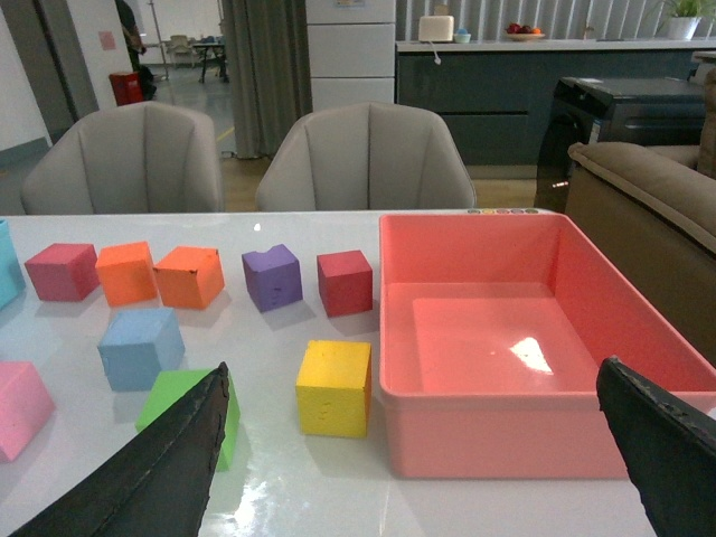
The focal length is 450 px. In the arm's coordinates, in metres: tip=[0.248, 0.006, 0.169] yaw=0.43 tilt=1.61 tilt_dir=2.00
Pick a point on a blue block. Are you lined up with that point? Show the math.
Blue block: at (140, 348)
Where the gripper would land, going straight down: below the image
Error right in the image ≈ -0.228 m
Error up in the image ≈ 0.272 m
Image right, in the arm's axes = (cos(yaw), sin(yaw)) = (cos(0.43), sin(0.43)) = (0.909, 0.417)
Image up, in the arm's axes = (-sin(yaw), cos(yaw)) = (-0.417, 0.909)
Move = error right * image right + error up * image up = -0.228 * (0.909, 0.417) + 0.272 * (-0.417, 0.909) = (-0.321, 0.152) m
Target = tip + move = (0.248, 0.006) + (-0.321, 0.152) = (-0.073, 0.158) m
Length of the move = sqrt((-0.321)^2 + 0.152^2) = 0.355 m
Lined up (within 0.02 m)? 0.355 >= 0.02, so no
